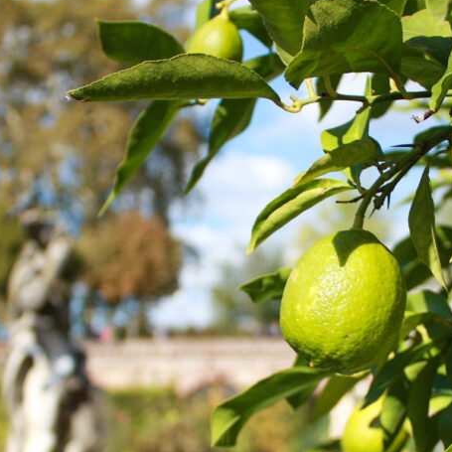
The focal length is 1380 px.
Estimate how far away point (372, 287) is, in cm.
72.8
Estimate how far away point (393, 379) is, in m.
0.772
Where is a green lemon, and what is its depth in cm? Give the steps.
Position in the image: (344, 303)
Endpoints: (327, 371), (362, 230)
Apparent size = √((362 - 327)² + (371 - 230)²) = 145 px
Actual size ≈ 7.6 cm
Distance = focal length · actual size / apparent size = 1380 · 7.6 / 145 = 72.3 cm
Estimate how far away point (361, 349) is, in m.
0.730
